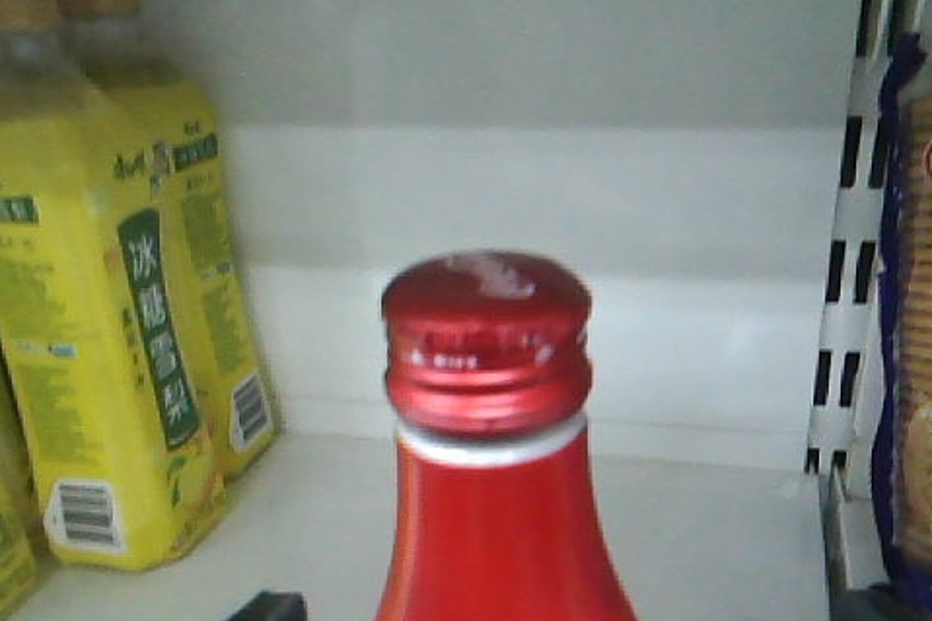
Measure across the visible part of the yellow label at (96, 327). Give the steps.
Physical size: about 17.4 cm
Opposite edges: (31, 104), (164, 560)
Apparent size = sqrt((164 - 31)^2 + (560 - 104)^2) = 475 px
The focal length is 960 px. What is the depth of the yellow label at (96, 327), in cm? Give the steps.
Distance = focal length * physical size / apparent size = 960 * 17.4 / 475 = 35.2 cm
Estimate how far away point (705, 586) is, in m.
0.371
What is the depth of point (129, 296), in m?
0.355
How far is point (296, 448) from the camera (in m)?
0.480
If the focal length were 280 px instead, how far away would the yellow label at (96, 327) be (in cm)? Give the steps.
Distance = focal length * physical size / apparent size = 280 * 17.4 / 475 = 10.3 cm
